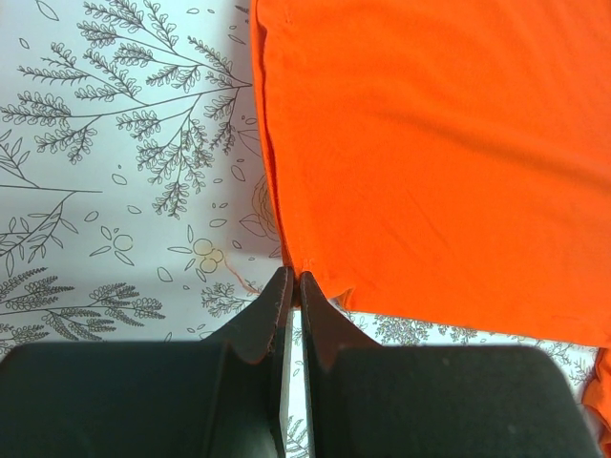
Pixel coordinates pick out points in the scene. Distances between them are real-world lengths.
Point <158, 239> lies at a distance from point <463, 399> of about 169 mm.
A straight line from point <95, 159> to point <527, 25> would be 308 mm long.
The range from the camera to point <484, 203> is 263 mm.
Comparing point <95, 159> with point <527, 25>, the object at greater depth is point <527, 25>.
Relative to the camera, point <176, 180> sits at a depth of 181 mm.
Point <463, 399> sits 31 mm from the camera.
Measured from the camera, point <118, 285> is 172 mm away.
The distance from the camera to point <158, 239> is 179 mm.
